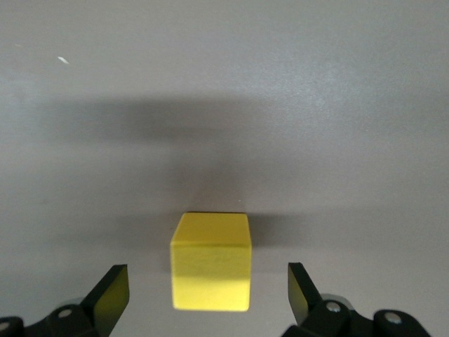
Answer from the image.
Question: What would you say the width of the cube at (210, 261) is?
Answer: The estimated width of the cube at (210, 261) is 5.0 cm.

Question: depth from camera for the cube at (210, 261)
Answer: The distance from the camera to the cube at (210, 261) is 16.8 cm.

